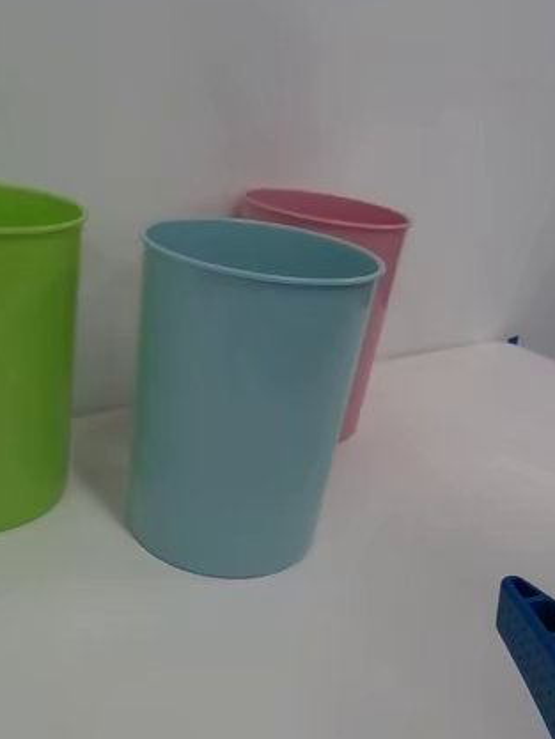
Q: Looking at this photo, what's the depth of the spot at pixel [541, 233]?
A. 107.0cm
B. 377.3cm
C. 708.5cm
D. 201.0cm
A: A. 107.0cm
Q: I want to know how far the spot at pixel [87, 723] is from the camera.
A. 276.9cm
B. 35.7cm
C. 139.9cm
D. 70.7cm
A: B. 35.7cm
Q: I'd like the distance from the camera to the spot at pixel [197, 527].
A. 85.0cm
B. 47.5cm
C. 152.0cm
D. 26.5cm
A: B. 47.5cm
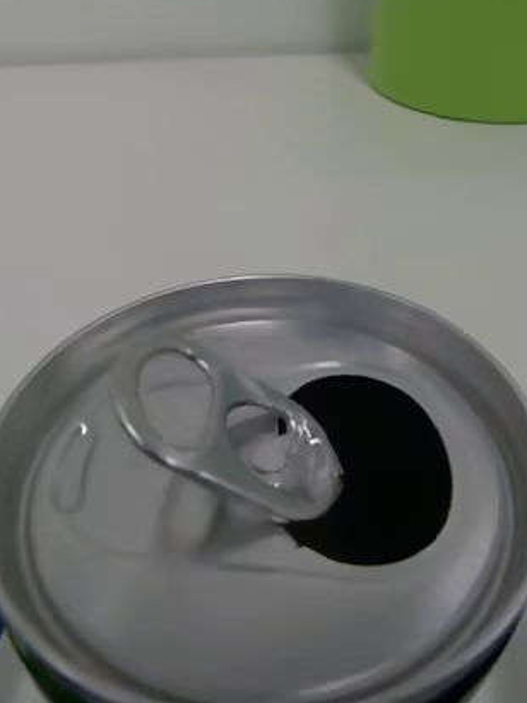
Q: Looking at this photo, what's the depth of the spot at pixel [94, 397]?
A. 7.1cm
B. 12.6cm
A: A. 7.1cm
Q: I want to know how far the spot at pixel [81, 146] is from the camera.
A. 36.8cm
B. 73.2cm
A: A. 36.8cm
Q: I'd like the distance from the camera to the spot at pixel [159, 623].
A. 5.4cm
B. 8.8cm
C. 14.5cm
A: A. 5.4cm
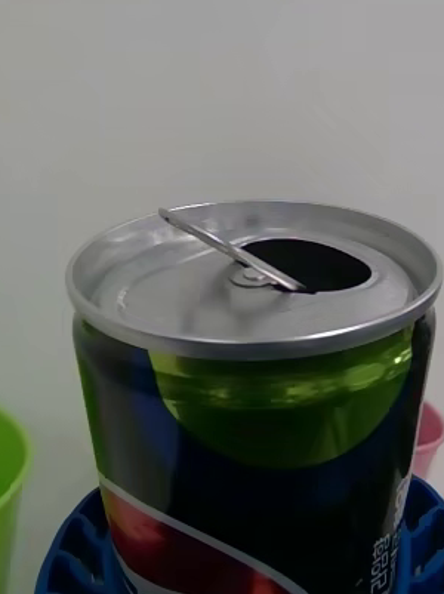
Q: Looking at this photo, what's the depth of the spot at pixel [147, 80]?
A. 70.7cm
B. 22.2cm
C. 39.6cm
A: C. 39.6cm
Q: I want to know how far the spot at pixel [61, 485] is from the camera.
A. 233.4cm
B. 45.9cm
C. 135.7cm
D. 78.9cm
A: B. 45.9cm
Q: I'd like the distance from the camera to the spot at pixel [415, 15].
A. 48.1cm
B. 75.3cm
A: A. 48.1cm
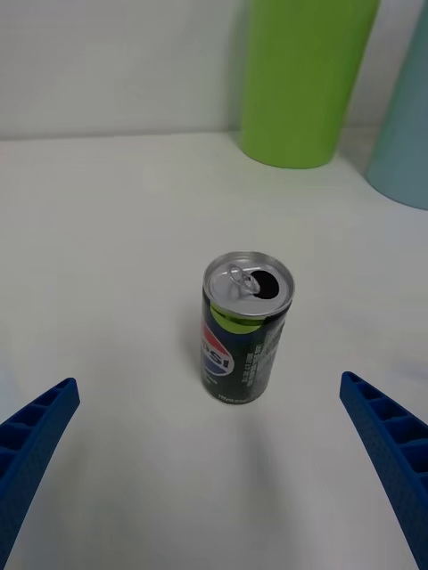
Q: Looking at this photo, what's the depth of the spot at pixel [300, 295]?
A. 15.8cm
B. 33.4cm
A: B. 33.4cm
Q: I want to know how far the spot at pixel [357, 478] is from the camera.
A. 82.0cm
B. 53.0cm
C. 34.2cm
D. 22.1cm
A: D. 22.1cm
Q: I'd like the distance from the camera to the spot at pixel [47, 473].
A. 21.7cm
B. 10.6cm
A: A. 21.7cm
